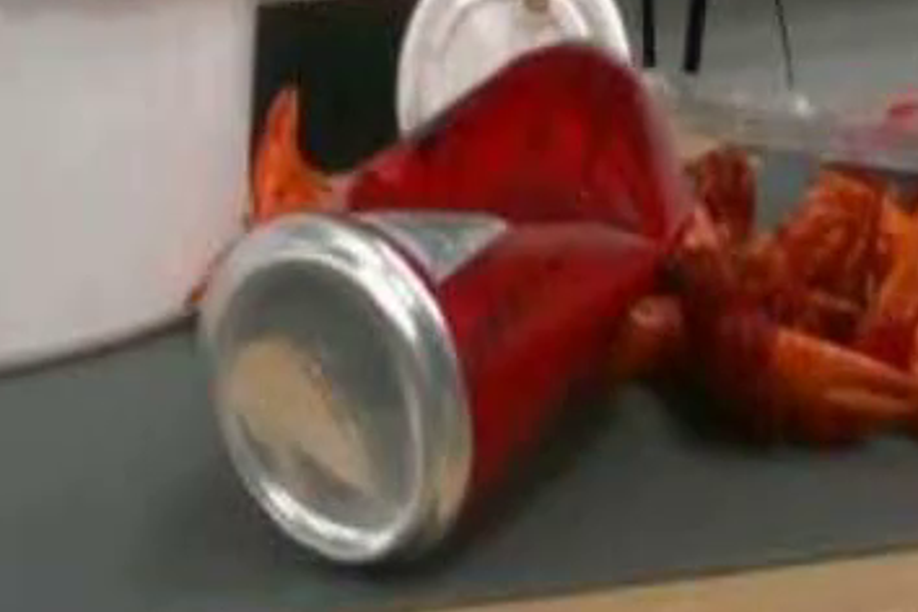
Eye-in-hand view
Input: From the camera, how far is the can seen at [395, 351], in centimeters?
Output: 21.9 cm.
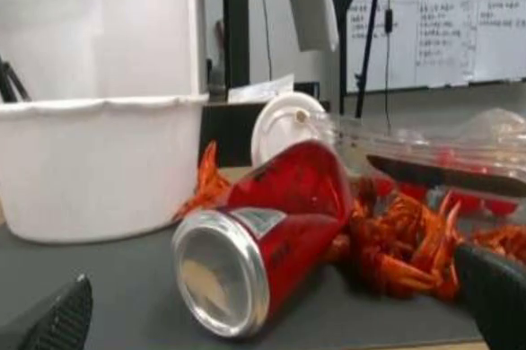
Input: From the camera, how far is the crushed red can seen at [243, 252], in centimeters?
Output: 20.2 cm.
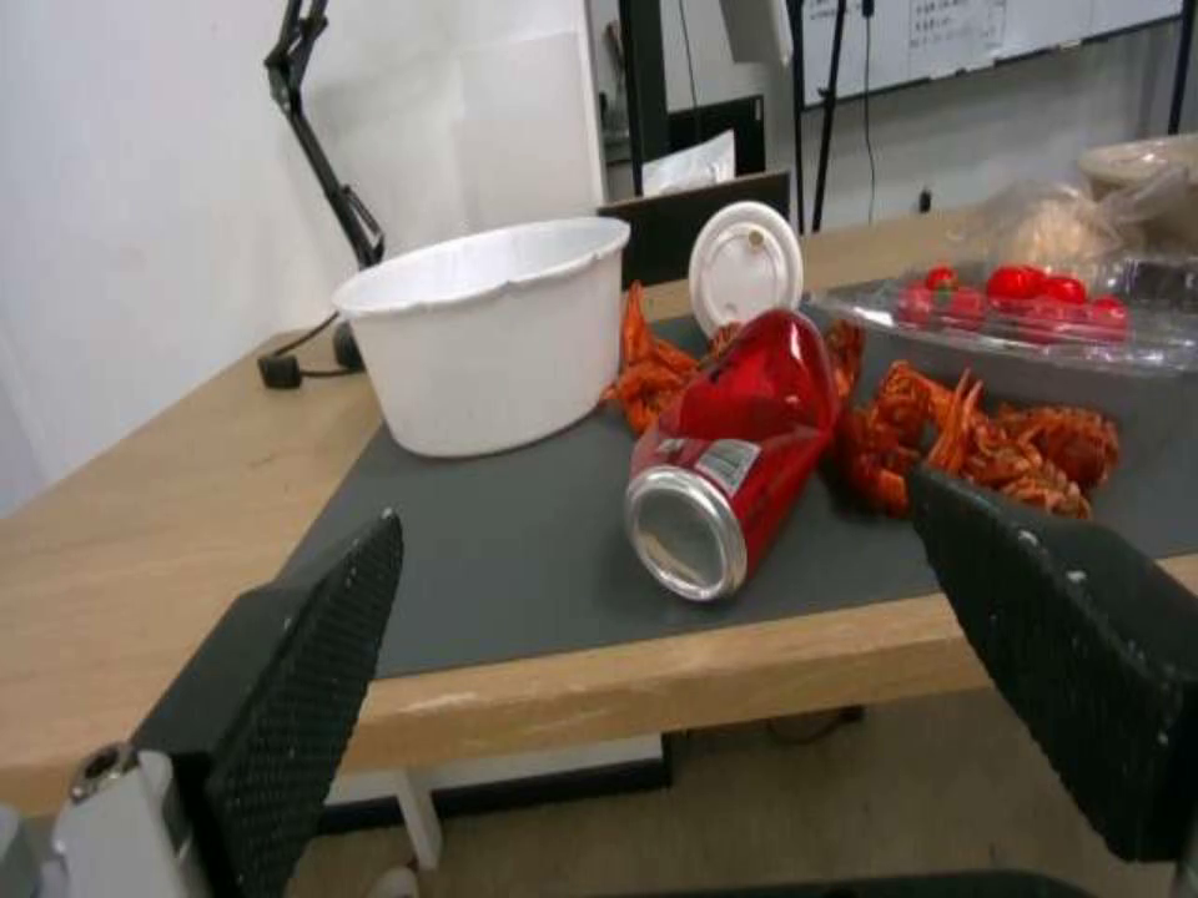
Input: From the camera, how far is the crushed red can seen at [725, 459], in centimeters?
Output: 25.4 cm.
